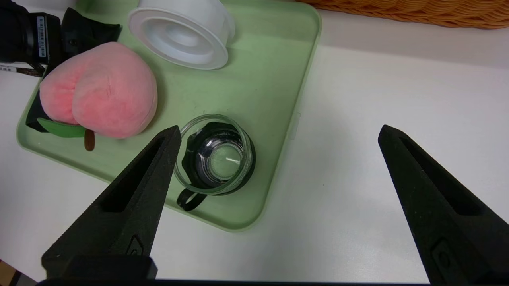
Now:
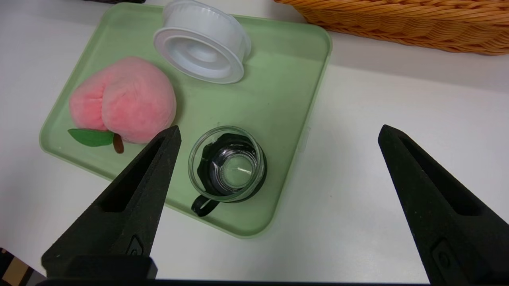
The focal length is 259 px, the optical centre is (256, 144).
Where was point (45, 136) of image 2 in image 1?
[23, 131]
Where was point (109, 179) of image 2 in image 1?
[91, 175]
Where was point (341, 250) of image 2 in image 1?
[335, 241]
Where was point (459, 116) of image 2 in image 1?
[457, 97]
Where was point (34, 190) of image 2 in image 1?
[13, 189]
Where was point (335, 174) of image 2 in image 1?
[328, 161]
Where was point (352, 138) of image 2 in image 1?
[345, 123]
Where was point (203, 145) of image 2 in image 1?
[187, 135]
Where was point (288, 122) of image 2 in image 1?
[277, 108]
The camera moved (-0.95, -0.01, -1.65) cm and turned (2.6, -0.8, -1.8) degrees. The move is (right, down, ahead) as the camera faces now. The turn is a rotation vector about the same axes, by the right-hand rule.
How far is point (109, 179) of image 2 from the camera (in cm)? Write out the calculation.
In image 1: (91, 175)
Lens distortion: small
Without the rotation = (91, 175) rotated by (-2.6, 0.8, 1.8) degrees = (94, 182)
Parallax in x = 94 - 109 = -15 px
Pixels from centre = 94 - 256 = -162 px
Depth = (focal length · move right - pixels from centre · move ahead) / parallax = (259 · (-0.95) - (-162) · (-1.65)) / (-15) = (-246.05 - 267.3) / (-15) = -513.35 / (-15) = 34.2 cm
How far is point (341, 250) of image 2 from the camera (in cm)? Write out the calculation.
In image 1: (335, 241)
Lens distortion: small
Without the rotation = (335, 241) rotated by (-2.6, 0.8, 1.8) degrees = (337, 258)
Parallax in y = 258 - 250 = 8 px, too small to triangulate
Estimated depth ≈ 25.4 cm
